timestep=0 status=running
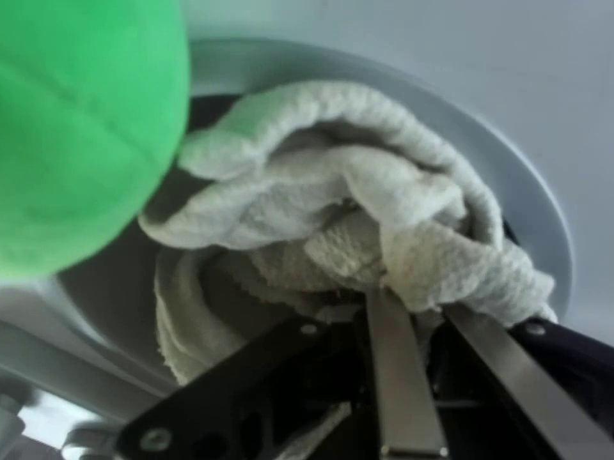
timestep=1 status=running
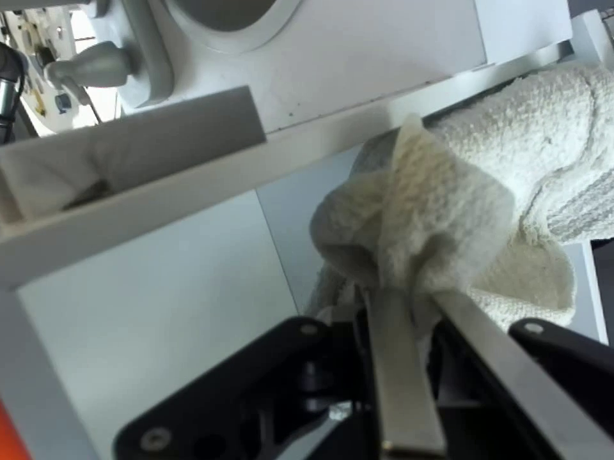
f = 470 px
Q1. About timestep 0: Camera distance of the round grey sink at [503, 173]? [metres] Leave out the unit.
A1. 0.102

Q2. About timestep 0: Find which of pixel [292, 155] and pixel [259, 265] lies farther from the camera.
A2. pixel [259, 265]

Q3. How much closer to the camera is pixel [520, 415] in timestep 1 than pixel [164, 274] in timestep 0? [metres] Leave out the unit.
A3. 0.051

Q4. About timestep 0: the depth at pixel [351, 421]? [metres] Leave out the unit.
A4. 0.090

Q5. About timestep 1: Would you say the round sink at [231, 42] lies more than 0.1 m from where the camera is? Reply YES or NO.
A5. YES

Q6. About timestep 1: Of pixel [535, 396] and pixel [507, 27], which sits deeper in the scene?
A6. pixel [507, 27]

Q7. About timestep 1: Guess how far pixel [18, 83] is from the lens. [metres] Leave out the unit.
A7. 1.708

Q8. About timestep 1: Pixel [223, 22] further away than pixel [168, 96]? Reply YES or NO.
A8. NO

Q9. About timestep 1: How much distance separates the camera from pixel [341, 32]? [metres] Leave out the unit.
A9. 0.196

